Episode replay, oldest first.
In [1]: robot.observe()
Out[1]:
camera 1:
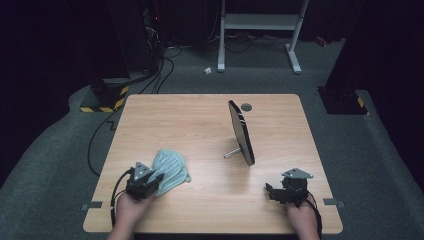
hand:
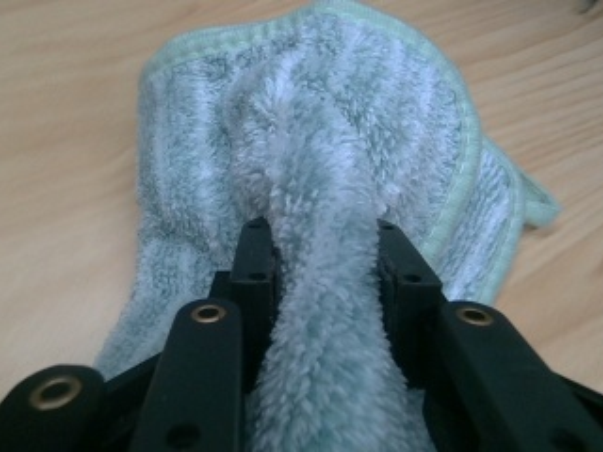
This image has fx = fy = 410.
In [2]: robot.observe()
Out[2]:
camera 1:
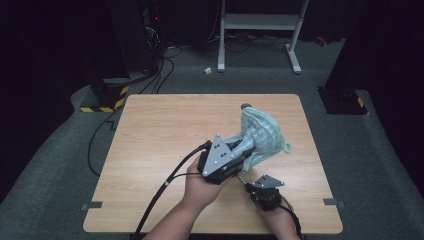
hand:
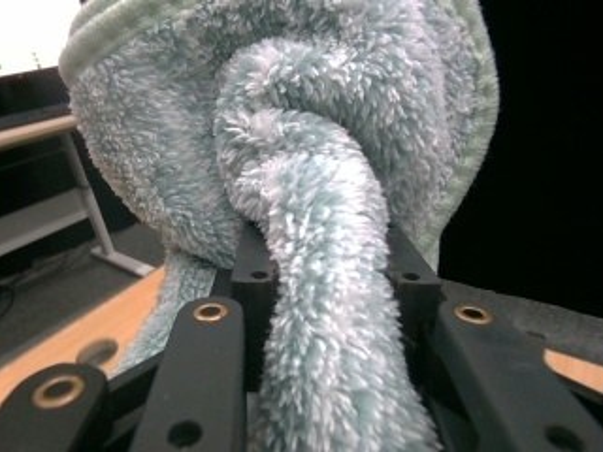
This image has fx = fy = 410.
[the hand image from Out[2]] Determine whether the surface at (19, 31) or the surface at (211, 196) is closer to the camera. surface at (211, 196)
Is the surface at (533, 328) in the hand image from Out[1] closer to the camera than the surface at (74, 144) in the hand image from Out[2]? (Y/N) Y.
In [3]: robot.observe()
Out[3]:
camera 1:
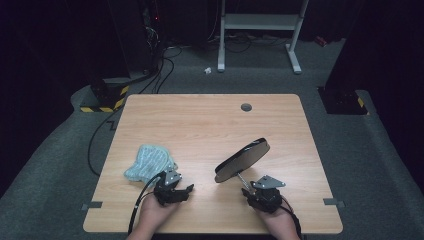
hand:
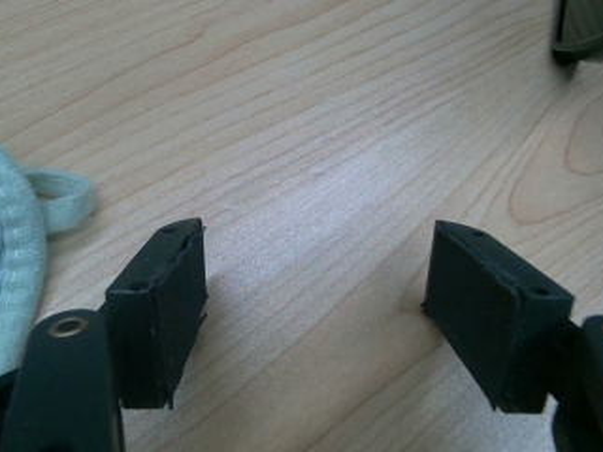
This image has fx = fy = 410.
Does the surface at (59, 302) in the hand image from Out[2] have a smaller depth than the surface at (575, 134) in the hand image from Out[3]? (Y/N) N.
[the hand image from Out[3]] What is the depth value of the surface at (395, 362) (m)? 0.100
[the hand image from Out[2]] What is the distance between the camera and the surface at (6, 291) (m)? 1.755
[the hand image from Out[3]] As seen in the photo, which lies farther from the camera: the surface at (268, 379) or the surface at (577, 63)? surface at (577, 63)
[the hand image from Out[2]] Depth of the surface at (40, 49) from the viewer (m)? 1.441
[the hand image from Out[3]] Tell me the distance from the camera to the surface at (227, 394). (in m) 0.094
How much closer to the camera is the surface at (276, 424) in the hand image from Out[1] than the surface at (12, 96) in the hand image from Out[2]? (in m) 1.470
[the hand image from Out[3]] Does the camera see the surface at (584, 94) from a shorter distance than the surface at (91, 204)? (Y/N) N.
